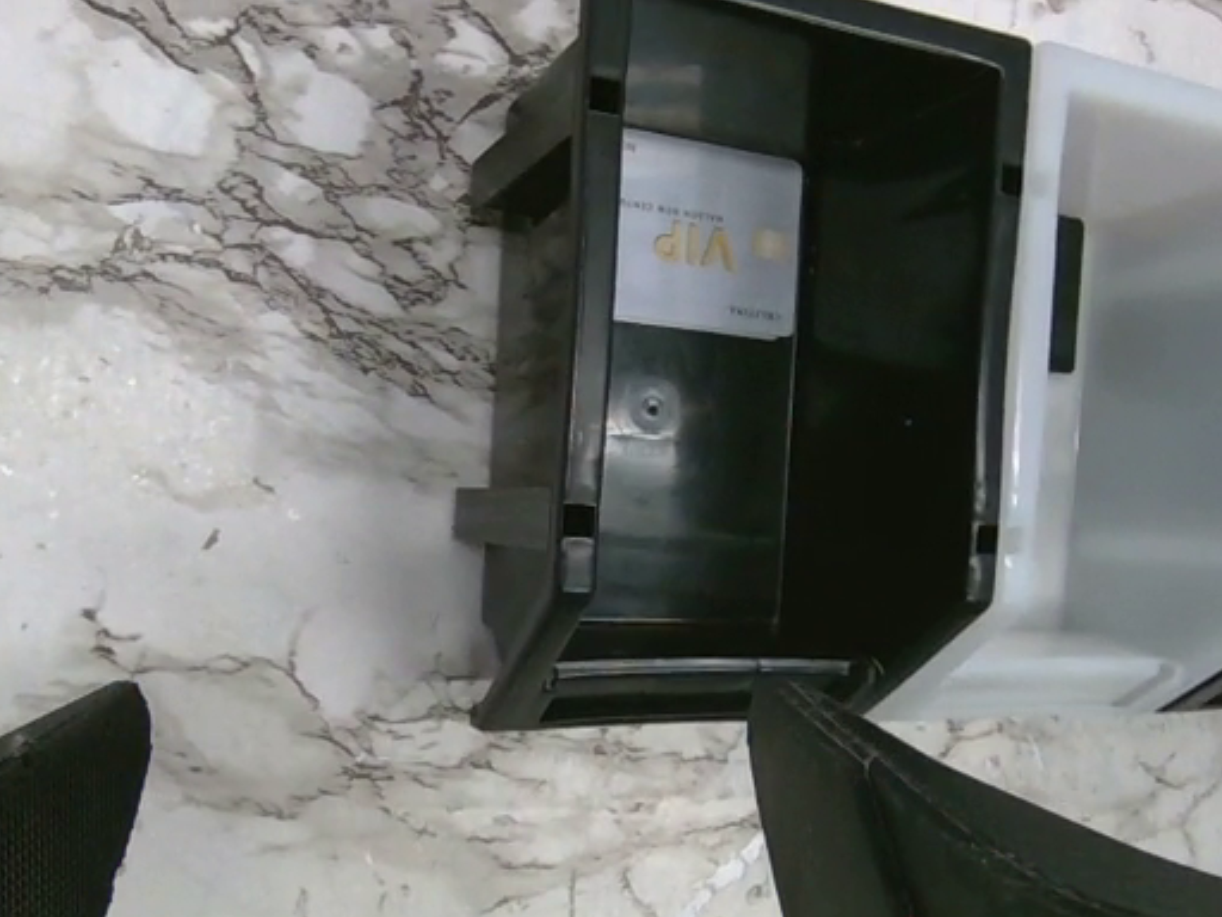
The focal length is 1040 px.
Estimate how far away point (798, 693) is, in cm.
13.5
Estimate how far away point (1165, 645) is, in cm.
32.9
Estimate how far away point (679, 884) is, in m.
0.327
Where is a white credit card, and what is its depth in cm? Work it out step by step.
Pixel: (710, 197)
Endpoints: (702, 329), (714, 146)
Apparent size = √((714 − 702)² + (329 − 146)²) = 183 px
Actual size ≈ 5.4 cm
Depth = focal length × actual size / apparent size = 1040 × 5.4 / 183 = 30.7 cm
